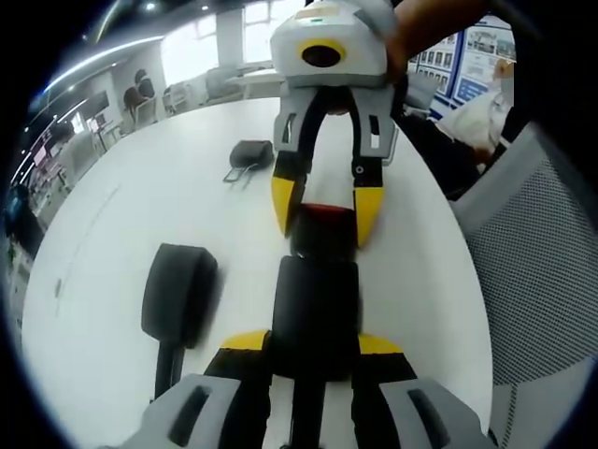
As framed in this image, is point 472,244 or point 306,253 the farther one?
point 472,244

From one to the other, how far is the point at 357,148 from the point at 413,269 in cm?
11.4

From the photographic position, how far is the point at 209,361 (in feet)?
0.361

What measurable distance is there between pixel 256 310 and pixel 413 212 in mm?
190

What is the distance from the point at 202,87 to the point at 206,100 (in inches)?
15.43

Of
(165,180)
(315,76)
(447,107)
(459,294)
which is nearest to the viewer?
(315,76)

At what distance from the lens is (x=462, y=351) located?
0.110m

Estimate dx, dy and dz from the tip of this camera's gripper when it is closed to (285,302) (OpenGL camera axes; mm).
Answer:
(-16, 24, 6)

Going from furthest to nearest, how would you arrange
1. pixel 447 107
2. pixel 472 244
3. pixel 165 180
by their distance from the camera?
1. pixel 447 107
2. pixel 165 180
3. pixel 472 244

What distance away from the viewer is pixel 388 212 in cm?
19.9

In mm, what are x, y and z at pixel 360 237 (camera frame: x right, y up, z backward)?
(42, 4, -156)

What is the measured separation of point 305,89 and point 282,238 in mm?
134

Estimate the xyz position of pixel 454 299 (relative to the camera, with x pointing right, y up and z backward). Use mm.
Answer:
(134, -53, -139)

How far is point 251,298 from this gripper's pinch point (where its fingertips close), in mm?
55

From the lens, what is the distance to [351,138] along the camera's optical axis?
1.015 feet

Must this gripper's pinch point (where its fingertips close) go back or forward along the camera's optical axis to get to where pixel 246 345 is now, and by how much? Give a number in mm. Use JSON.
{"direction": "back", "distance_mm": 28}

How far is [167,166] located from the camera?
264mm

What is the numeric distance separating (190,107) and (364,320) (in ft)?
16.224

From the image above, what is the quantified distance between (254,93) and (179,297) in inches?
118.43

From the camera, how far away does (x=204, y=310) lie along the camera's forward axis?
13.3 cm

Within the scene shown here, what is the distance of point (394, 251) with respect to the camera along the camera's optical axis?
0.558ft

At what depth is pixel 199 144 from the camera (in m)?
0.306

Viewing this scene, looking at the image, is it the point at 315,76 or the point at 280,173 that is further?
the point at 280,173

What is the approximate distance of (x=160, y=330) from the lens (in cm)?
10.0

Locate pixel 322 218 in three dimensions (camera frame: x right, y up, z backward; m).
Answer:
(0.012, 0.018, -0.155)

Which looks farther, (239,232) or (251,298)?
(239,232)

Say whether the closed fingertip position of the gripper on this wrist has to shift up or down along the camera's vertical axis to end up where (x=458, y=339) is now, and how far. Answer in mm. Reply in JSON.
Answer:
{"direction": "down", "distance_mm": 24}
